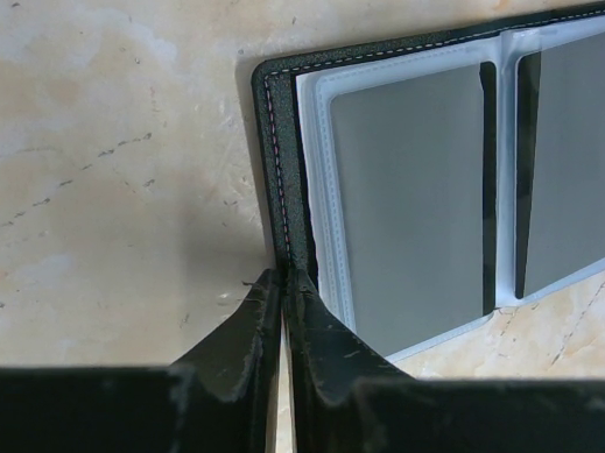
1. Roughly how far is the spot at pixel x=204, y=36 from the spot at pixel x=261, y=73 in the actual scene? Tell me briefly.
About 1.7cm.
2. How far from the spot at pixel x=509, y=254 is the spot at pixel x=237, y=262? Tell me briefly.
Around 9.5cm, point to point.
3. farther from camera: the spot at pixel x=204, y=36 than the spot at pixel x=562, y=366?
nope
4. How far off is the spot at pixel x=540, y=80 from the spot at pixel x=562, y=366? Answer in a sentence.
I get 13.6cm.
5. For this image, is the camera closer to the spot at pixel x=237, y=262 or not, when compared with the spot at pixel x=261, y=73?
nope
